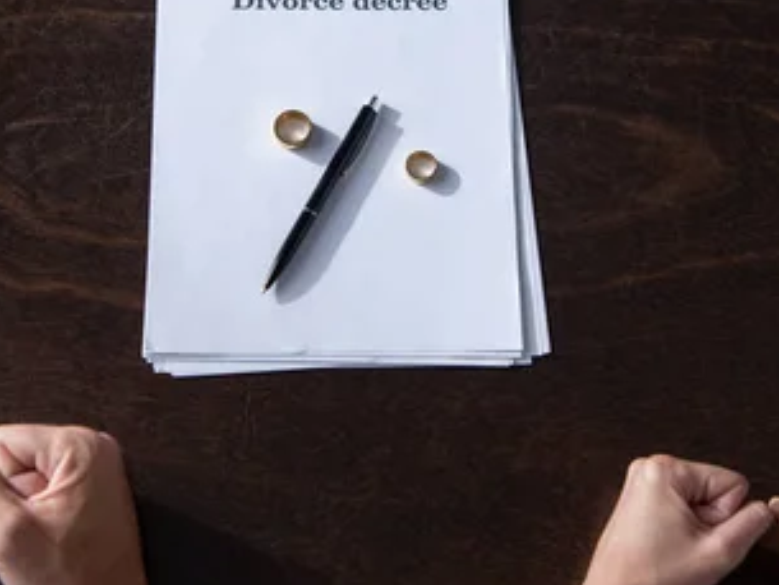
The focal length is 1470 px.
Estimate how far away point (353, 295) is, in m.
0.888
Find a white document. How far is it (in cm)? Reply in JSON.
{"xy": [323, 62], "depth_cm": 92.3}
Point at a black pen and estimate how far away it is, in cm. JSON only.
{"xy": [325, 187], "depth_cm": 89.6}
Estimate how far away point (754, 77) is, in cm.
92.8
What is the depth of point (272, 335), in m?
0.880
